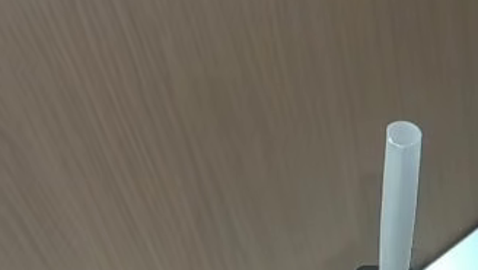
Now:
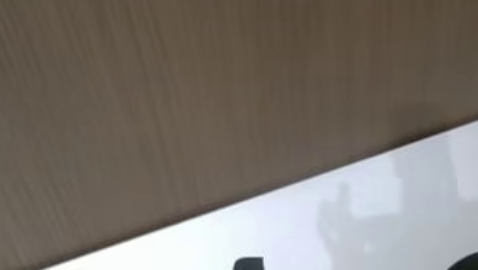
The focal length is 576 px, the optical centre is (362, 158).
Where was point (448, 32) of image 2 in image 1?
[359, 224]
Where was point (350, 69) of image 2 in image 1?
out of view
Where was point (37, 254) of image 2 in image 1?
out of view
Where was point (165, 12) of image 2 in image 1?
out of view
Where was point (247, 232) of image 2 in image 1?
out of view
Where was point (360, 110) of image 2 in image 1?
out of view
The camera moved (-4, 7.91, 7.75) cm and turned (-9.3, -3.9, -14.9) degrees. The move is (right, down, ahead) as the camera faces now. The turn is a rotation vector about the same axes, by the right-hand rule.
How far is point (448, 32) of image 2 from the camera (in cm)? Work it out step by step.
In image 1: (359, 224)
Lens distortion: small
With the camera's turn undone = (359, 224) rotated by (9.3, 3.9, 14.9) degrees = (393, 133)
Disparity in y = 133 - 32 = 101 px
Pixels from centre = 133 - 158 = -25 px
Depth = (focal length * move down - pixels from centre * move ahead) / disparity = (576 * 7.91 - (-25) * 7.75) / 101 = (4556.16 - (-193.75)) / 101 = 4749.91 / 101 = 47.0 cm
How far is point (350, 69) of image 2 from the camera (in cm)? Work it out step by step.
In image 1: out of view, so can't triangulate
Depth: about 43.7 cm
